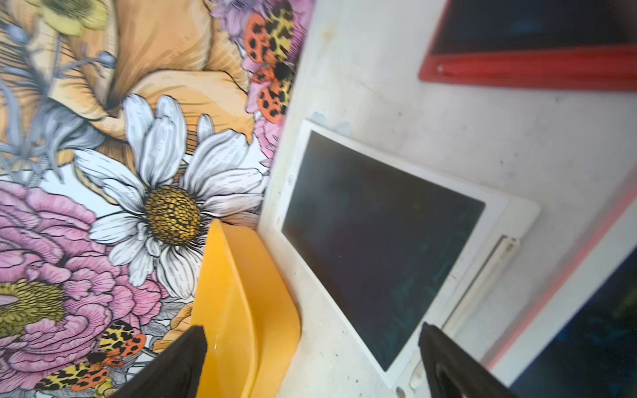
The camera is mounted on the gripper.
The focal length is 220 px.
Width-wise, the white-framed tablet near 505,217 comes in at 15.0 centimeters.
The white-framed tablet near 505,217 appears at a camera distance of 12.7 centimeters.
